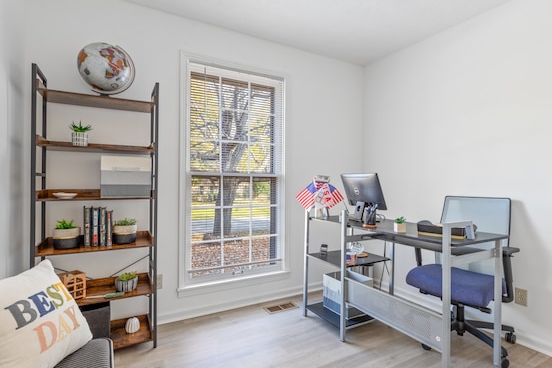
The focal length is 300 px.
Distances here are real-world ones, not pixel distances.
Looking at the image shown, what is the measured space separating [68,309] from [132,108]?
1541 millimetres

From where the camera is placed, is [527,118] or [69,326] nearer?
[69,326]

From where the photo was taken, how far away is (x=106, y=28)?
233cm

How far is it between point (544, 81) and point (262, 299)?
2.95 meters

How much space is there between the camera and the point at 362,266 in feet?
8.61

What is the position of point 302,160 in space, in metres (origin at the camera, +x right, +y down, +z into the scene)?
(0.29, -0.26, 3.25)

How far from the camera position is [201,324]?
8.26 feet

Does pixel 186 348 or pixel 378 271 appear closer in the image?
pixel 186 348

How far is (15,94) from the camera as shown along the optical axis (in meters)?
1.89

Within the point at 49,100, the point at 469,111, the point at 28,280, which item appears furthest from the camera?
the point at 469,111

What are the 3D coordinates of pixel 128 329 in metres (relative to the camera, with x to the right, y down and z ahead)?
(-1.11, 1.09, 2.20)

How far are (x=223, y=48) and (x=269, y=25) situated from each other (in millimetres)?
478

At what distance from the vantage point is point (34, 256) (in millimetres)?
1790

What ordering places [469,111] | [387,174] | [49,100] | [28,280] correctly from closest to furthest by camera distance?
[28,280]
[49,100]
[469,111]
[387,174]

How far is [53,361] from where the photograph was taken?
1.15 metres

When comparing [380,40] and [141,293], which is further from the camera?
[380,40]

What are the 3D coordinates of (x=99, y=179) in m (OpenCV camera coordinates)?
(-1.38, -0.04, 2.29)

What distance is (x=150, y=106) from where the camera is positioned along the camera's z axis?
2235 millimetres

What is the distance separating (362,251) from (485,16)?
2.27 meters

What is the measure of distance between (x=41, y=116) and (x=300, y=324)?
8.47 feet

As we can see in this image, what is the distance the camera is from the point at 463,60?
8.79ft

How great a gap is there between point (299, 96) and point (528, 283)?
2572mm

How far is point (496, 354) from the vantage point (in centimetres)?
184
